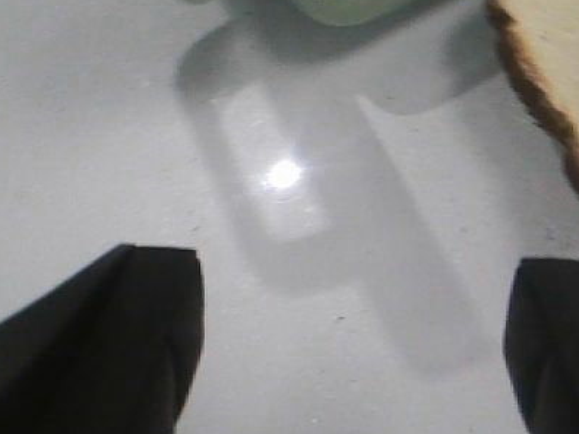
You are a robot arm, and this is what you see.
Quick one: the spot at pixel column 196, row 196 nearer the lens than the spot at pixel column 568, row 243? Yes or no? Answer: no
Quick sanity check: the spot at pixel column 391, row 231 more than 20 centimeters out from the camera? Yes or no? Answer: yes
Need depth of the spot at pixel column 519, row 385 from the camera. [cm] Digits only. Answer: 11
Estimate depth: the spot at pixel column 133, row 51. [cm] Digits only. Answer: 41
